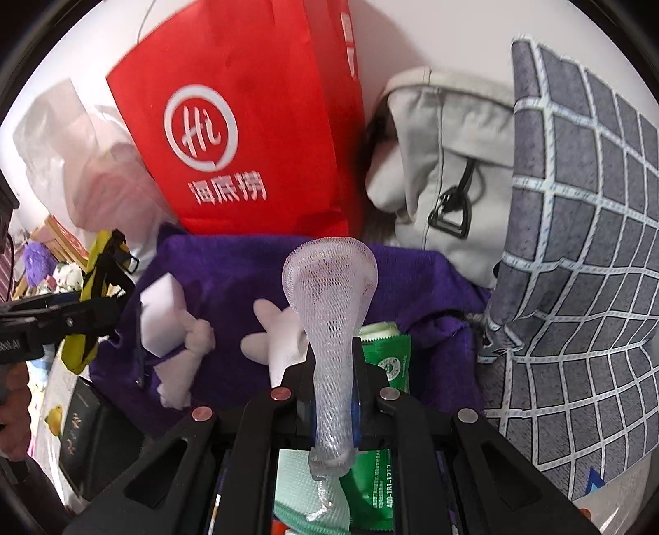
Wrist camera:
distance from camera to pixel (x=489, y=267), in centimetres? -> around 17.9 cm
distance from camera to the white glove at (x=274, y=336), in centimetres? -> around 15.9 cm
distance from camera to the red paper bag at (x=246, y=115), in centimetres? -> around 15.2 cm
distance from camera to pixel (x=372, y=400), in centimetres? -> around 7.5 cm
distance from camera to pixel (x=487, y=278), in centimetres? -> around 18.6 cm
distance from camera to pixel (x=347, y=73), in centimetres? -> around 15.9 cm
